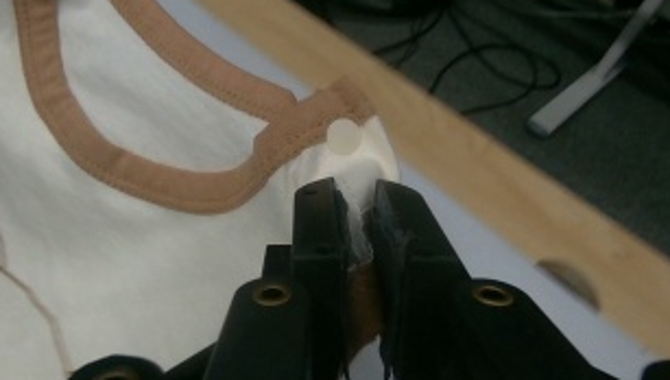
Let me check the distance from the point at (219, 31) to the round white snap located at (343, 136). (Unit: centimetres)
Around 34.6 cm, point to point.
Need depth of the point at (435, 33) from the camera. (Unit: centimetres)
Approximately 159.4 cm.
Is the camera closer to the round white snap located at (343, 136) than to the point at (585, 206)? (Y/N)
Y
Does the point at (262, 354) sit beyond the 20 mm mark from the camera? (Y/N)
Y
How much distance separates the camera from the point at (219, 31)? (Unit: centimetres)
Close to 40.9 cm.
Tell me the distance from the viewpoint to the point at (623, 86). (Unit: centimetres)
About 156.1 cm.
